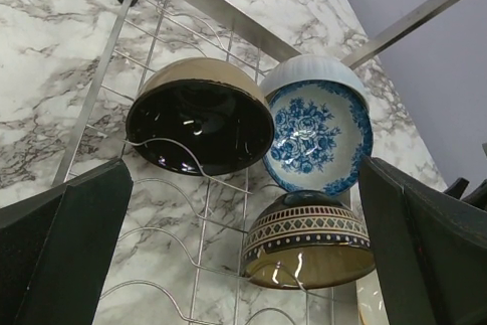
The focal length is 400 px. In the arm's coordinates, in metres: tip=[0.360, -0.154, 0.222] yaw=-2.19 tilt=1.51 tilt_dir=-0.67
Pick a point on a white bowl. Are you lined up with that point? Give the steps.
White bowl: pixel (304, 66)
Spot straight below the gripper: (65, 274)
Offset right in the image ≈ 0.124 m
Offset up in the image ≈ 0.176 m
Image right, in the arm's axes = (cos(yaw), sin(yaw)) = (cos(-2.19), sin(-2.19)) = (-0.580, -0.814)
Image up, in the arm's axes = (-sin(yaw), cos(yaw)) = (0.814, -0.580)
Move = offset right * image right + offset up * image up = 0.124 * (-0.580, -0.814) + 0.176 * (0.814, -0.580) = (0.071, -0.203) m
Goal = tip + move = (0.360, -0.154) + (0.071, -0.203) = (0.431, -0.357) m
Distance to move = sqrt(0.071^2 + (-0.203)^2) = 0.215 m
Lined up (within 0.02 m)? 0.215 >= 0.02, so no
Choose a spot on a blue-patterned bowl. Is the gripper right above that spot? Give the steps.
Blue-patterned bowl: pixel (322, 142)
Spot straight below the gripper: (65, 274)
Offset right in the image ≈ 0.198 m
Offset up in the image ≈ 0.147 m
Image right, in the arm's axes = (cos(yaw), sin(yaw)) = (cos(-2.19), sin(-2.19)) = (-0.580, -0.814)
Image up, in the arm's axes = (-sin(yaw), cos(yaw)) = (0.814, -0.580)
Move = offset right * image right + offset up * image up = 0.198 * (-0.580, -0.814) + 0.147 * (0.814, -0.580) = (0.005, -0.246) m
Goal = tip + move = (0.360, -0.154) + (0.005, -0.246) = (0.365, -0.400) m
Distance to move = sqrt(0.005^2 + (-0.246)^2) = 0.246 m
Lined up (within 0.02 m)? 0.246 >= 0.02, so no
